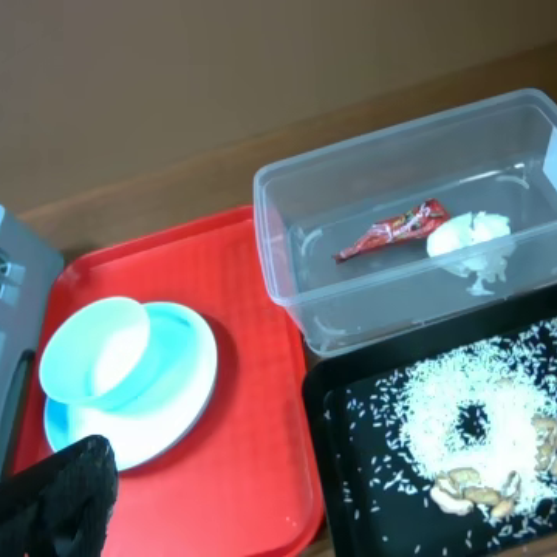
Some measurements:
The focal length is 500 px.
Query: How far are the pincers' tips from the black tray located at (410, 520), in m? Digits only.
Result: 0.343
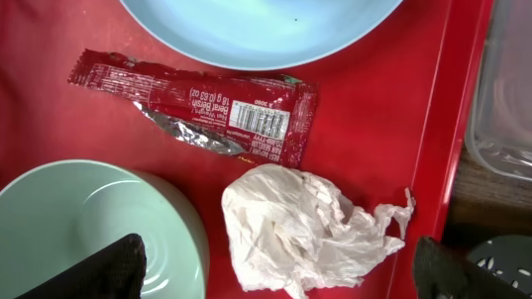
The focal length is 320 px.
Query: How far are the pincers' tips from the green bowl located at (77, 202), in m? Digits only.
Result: 0.148
